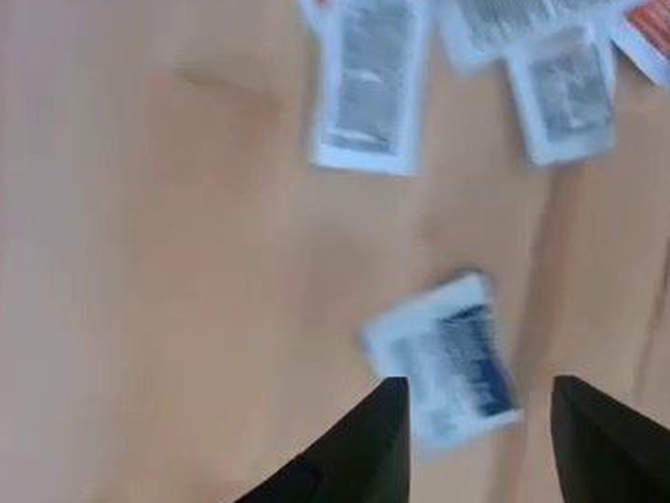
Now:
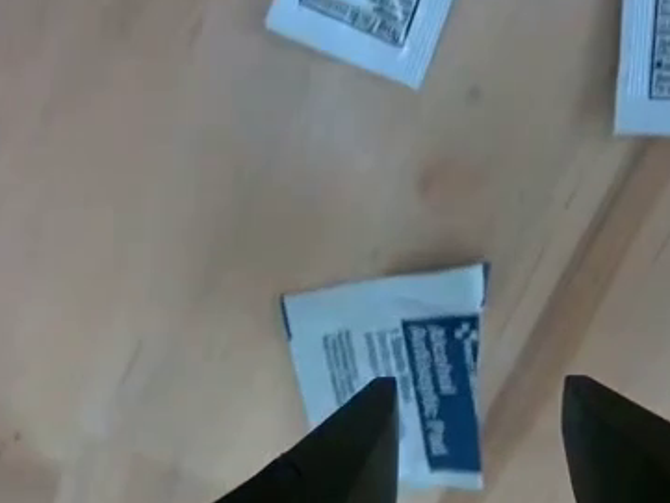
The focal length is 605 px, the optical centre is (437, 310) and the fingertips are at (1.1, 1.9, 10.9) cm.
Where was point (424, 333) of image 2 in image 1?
[455, 324]
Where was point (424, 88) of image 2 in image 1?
[414, 174]
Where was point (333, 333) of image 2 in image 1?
[396, 340]
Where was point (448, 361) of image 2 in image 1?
[474, 339]
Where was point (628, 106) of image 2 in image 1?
[538, 150]
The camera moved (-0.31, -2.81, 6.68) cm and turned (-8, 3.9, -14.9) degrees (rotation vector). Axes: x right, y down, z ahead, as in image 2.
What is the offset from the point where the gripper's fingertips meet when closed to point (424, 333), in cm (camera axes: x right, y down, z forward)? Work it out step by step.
Match in image 1: (455, 324)
Lens distortion: small
Corrected for the turn = (455, 324) rotated by (8, -3.9, 14.9) degrees = (421, 239)
Disparity in y = 239 − 333 = -94 px
Pixels from centre = 239 − 310 = -71 px
Depth = (focal length × move down − pixels from centre × move ahead) ÷ disparity = (605 × (-2.81) − (-71) × 6.68) ÷ (-94) = (-1700.05 − (-474.28)) ÷ (-94) = -1225.77 ÷ (-94) = 13.0 cm
Right of the camera = (x − centre x) × depth ÷ focal length = (424 − 437) × 13.0 ÷ 605 = -0.3 cm
Down from the camera = (y − centre y) × depth ÷ focal length = (333 − 310) × 13.0 ÷ 605 = 0.5 cm
Offset = (right, down, depth) − fingertips = (-0.3, 0.5, 13.0) − (1.1, 1.9, 10.9) = (-1.4, -1.4, 2.1) cm
Would closing now pinch that exact spot? no
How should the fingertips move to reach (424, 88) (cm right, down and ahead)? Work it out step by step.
Match in image 1: (414, 174)
Lens distortion: small, but the shift is too small to rely on once the turn is undone
Estimated depth ≈ 12.0 cm
Right of the camera = (x − centre x) × depth ÷ focal length = (424 − 437) × 12.0 ÷ 605 = -0.3 cm
Down from the camera = (y − centre y) × depth ÷ focal length = (88 − 310) × 12.0 ÷ 605 = -4.4 cm
Offset = (right, down, depth) − fingertips = (-0.3, -4.4, 12.0) − (1.1, 1.9, 10.9) = (-1.4, -6.3, 1.1) cm
Would closing now pinch that exact spot? no
